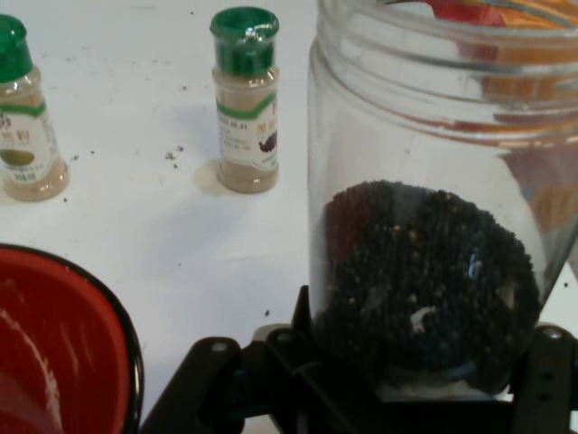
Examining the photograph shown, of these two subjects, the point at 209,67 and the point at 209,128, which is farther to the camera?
the point at 209,67

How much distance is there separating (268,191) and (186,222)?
0.057 meters

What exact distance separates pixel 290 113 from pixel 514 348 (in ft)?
1.057

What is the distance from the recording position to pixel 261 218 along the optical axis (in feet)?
1.091

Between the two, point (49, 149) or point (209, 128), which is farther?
point (209, 128)

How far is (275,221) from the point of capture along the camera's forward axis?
0.331 meters

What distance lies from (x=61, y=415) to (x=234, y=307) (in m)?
0.092

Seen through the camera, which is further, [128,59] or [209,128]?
[128,59]

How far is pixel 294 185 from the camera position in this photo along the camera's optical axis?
356 millimetres

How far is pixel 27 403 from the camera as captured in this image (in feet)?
0.756

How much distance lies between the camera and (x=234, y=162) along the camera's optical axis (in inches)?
13.25

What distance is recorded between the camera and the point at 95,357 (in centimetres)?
20.6

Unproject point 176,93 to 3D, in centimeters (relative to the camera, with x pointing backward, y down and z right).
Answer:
(-44.2, -10.0, -9.1)

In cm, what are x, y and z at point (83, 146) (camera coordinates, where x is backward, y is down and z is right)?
(-38.6, -5.0, -14.5)

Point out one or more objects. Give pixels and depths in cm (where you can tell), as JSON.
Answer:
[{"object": "jar", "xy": [424, 226]}, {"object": "red bowl", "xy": [55, 344], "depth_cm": 22.5}]

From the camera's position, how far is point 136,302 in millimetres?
284

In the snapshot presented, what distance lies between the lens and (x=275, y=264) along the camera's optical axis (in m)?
0.305

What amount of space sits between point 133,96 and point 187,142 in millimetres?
82
